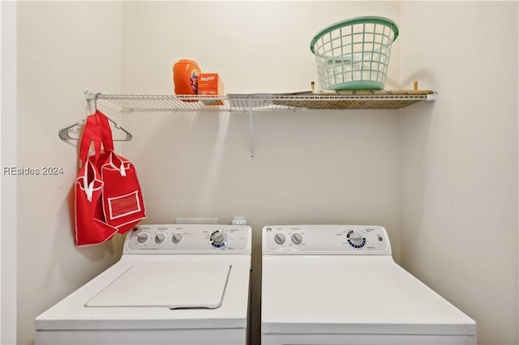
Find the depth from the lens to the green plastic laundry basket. Roughly 4.8 feet.
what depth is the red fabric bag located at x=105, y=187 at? Roughly 4.9 feet.
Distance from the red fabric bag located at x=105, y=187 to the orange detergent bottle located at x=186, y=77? Roughly 2.3 feet.
